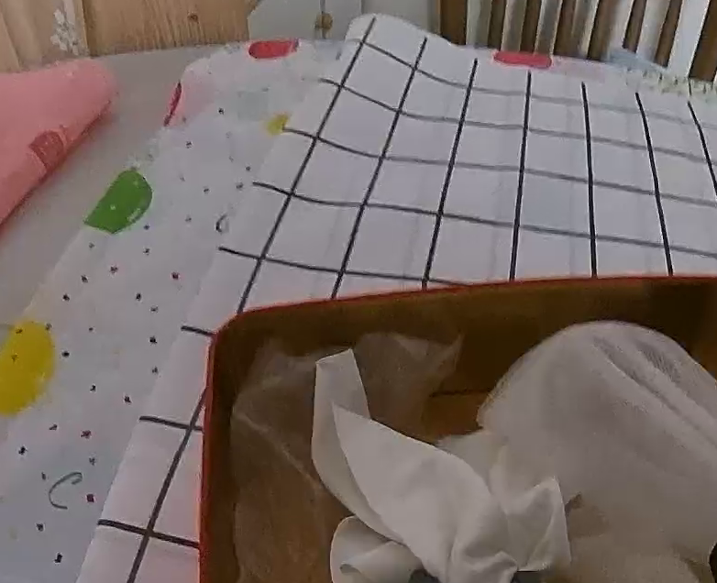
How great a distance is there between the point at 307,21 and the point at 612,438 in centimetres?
70.2

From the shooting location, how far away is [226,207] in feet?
1.18

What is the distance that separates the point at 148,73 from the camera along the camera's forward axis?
0.50 m

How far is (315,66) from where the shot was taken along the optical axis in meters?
0.48

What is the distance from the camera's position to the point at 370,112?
40.6 centimetres

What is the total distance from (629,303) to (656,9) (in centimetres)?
91.1

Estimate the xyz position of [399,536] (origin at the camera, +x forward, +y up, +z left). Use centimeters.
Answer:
(15.1, -5.6, -0.9)

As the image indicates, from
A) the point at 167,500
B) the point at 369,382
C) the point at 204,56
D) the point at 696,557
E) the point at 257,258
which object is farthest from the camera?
the point at 204,56

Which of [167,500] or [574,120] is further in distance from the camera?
[574,120]

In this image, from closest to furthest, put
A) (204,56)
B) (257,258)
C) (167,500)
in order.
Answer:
(167,500)
(257,258)
(204,56)

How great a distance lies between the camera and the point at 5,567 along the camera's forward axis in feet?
0.71

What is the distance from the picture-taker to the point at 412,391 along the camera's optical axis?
0.21m

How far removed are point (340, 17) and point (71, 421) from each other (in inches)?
30.88

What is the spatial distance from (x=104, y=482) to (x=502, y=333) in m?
0.16

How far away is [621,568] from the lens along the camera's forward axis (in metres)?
0.15

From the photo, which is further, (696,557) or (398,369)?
(398,369)

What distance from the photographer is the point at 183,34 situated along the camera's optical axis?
0.54 m

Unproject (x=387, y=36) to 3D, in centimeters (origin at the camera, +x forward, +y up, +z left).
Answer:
(44.5, 17.4, -1.4)

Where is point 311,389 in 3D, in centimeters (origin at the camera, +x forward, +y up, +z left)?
(20.0, -2.8, 1.4)

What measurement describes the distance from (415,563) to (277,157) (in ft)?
0.88

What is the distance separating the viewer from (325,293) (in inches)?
12.12

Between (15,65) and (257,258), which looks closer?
(257,258)

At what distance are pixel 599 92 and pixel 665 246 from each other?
16.8 cm
